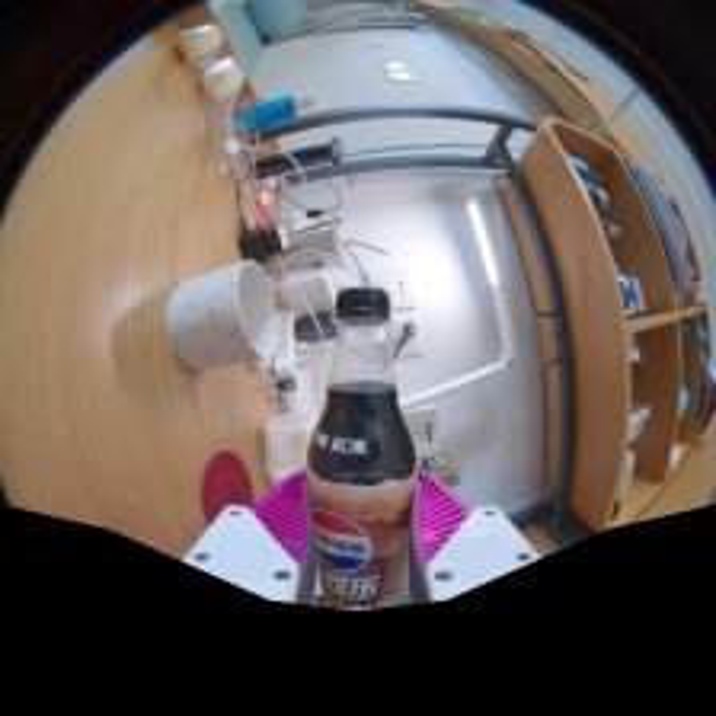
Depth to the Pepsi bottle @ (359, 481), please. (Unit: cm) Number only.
10
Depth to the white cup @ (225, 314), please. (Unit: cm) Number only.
17
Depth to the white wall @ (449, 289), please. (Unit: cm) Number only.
54
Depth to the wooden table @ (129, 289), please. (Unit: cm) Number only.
14
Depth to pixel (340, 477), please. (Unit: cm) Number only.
10
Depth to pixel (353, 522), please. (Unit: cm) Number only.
10
